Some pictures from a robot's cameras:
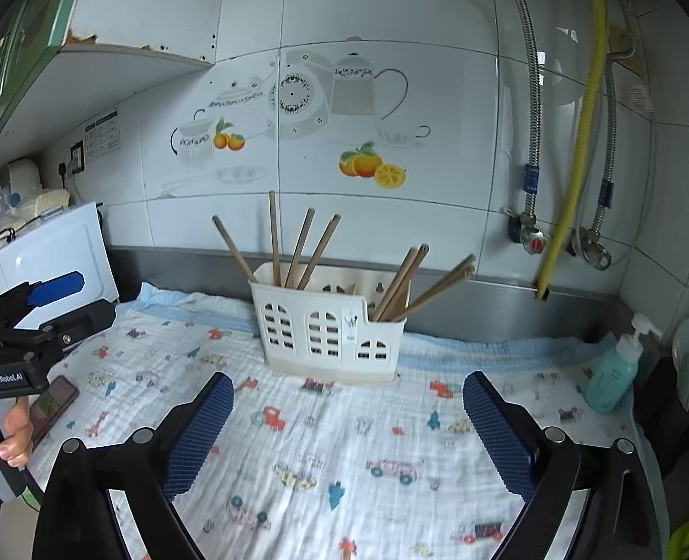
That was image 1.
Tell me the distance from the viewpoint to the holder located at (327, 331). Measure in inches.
13.9 in
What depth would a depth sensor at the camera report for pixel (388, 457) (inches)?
11.1 in
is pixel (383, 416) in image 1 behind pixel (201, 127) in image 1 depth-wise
No
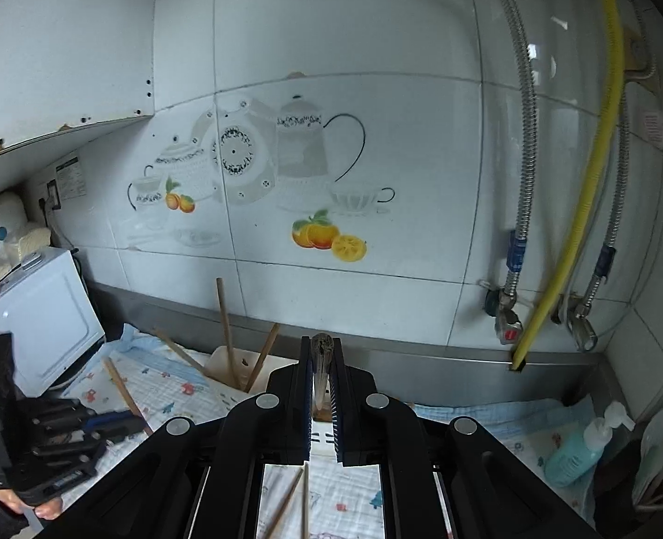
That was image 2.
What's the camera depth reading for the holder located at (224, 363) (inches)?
14.2 in
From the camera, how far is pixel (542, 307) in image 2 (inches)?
12.3 in
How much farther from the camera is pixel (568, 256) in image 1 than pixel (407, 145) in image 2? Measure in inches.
3.8 in
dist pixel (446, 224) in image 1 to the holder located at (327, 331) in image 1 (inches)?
9.6 in
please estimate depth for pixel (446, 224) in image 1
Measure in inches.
16.8 in
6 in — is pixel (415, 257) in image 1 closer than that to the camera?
No
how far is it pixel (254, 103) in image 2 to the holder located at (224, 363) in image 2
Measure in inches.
13.6 in
